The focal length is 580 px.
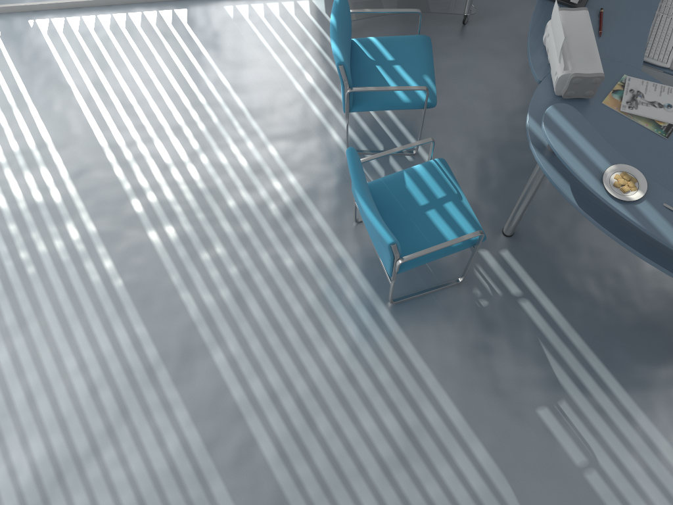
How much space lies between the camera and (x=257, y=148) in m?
3.34

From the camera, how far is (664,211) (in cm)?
210

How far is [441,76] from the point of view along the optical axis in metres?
3.54

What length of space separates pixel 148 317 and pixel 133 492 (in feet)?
2.67

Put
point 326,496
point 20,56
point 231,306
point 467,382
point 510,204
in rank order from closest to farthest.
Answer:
point 326,496
point 467,382
point 231,306
point 510,204
point 20,56

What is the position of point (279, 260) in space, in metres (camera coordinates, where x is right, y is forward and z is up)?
(-0.30, 3.03, -0.04)

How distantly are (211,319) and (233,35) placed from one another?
190 cm

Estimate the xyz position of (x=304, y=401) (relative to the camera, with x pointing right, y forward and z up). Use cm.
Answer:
(-15, 272, -69)

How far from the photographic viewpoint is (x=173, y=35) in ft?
12.2

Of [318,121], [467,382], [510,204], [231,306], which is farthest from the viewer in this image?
[318,121]

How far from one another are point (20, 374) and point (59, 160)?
1228 mm

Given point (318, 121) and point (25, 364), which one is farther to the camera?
point (318, 121)

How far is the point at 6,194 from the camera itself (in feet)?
10.6

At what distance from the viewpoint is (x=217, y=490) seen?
256 centimetres

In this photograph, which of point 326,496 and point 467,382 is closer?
point 326,496

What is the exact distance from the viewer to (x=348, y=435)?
2653 mm

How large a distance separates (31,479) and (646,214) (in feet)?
9.09

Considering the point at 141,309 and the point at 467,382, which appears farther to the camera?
the point at 141,309

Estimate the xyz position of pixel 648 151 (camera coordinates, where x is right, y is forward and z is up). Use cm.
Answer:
(127, 238, 41)

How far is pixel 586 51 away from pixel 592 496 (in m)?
1.90

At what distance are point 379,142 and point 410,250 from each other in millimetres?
965

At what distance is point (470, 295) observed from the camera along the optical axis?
115 inches

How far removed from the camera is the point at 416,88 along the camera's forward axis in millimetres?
2809
